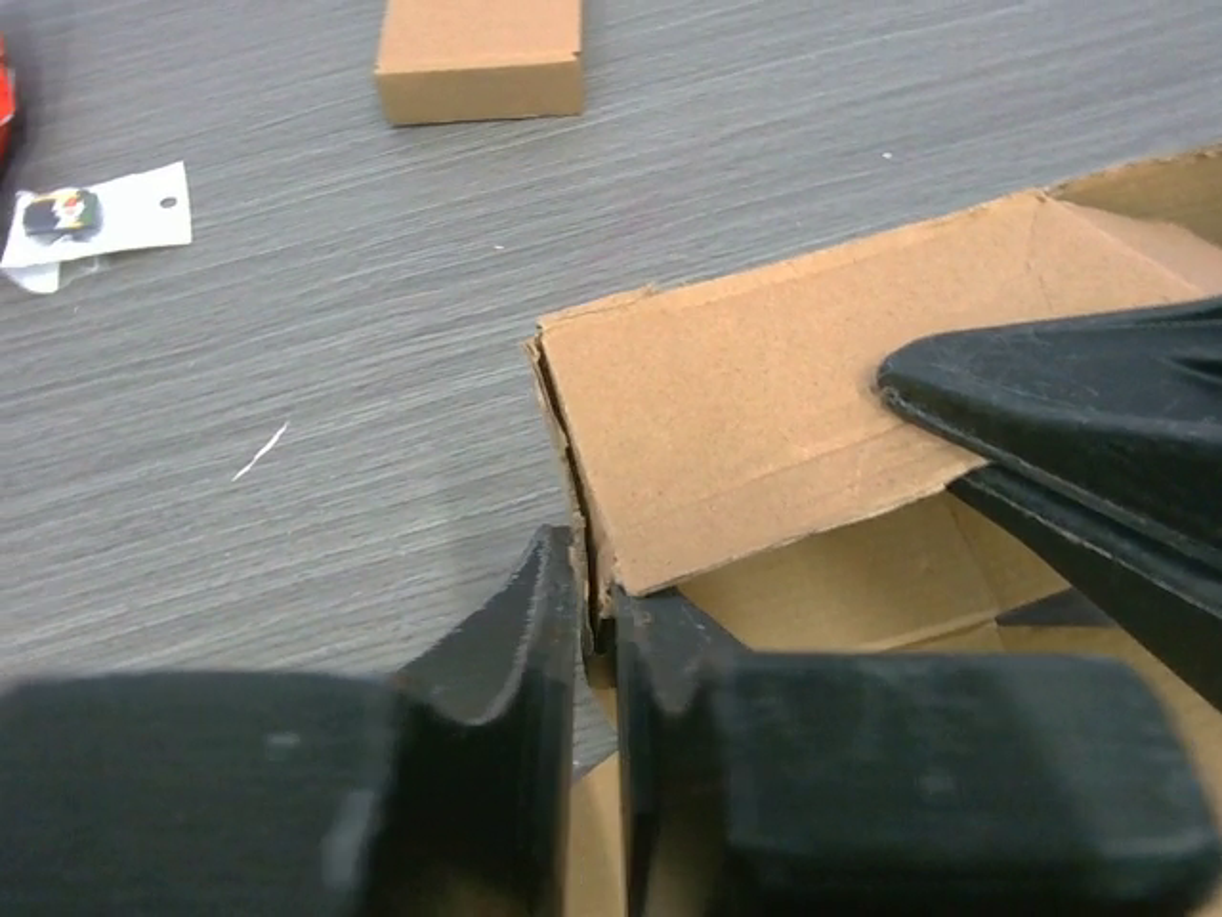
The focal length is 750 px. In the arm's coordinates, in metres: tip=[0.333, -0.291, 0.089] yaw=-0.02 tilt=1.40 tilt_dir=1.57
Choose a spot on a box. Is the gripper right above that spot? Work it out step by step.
Box: pixel (455, 58)
Where the gripper would land: (595, 554)
Error right in the picture ≈ -0.060 m
Error up in the picture ≈ 0.227 m
Picture right, in the arm's axes = (cos(yaw), sin(yaw)) = (cos(-0.02), sin(-0.02)) = (1.000, -0.020)
Picture up, in the arm's axes = (-sin(yaw), cos(yaw)) = (0.020, 1.000)
Move = error right × picture right + error up × picture up = -0.060 × (1.000, -0.020) + 0.227 × (0.020, 1.000) = (-0.055, 0.228) m
Goal = tip + move = (0.333, -0.291) + (-0.055, 0.228) = (0.278, -0.063) m
Distance to move = √((-0.055)² + 0.228²) = 0.235 m
Lined up (within 0.02 m)? 0.235 ≥ 0.02, so no
